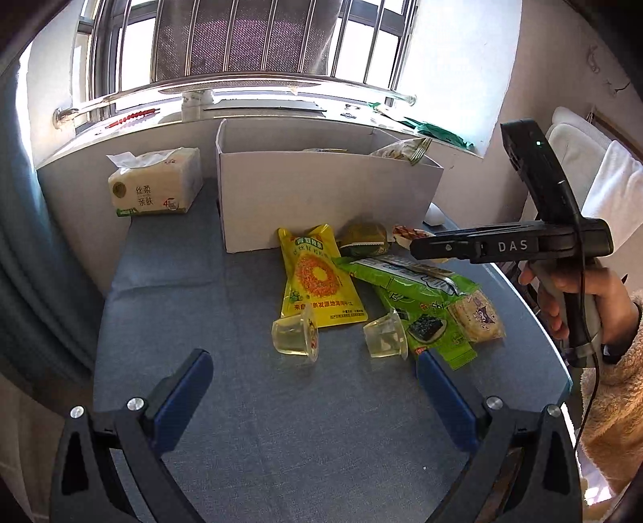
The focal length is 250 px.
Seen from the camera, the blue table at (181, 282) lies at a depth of 23.4 cm.
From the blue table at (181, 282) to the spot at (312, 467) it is 21.4 cm.
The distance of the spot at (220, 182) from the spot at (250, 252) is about 9.4 cm.
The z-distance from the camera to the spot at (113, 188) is 25.8 cm.
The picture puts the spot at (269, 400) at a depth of 17.1 cm.
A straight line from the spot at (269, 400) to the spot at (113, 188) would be 36.2 cm long.
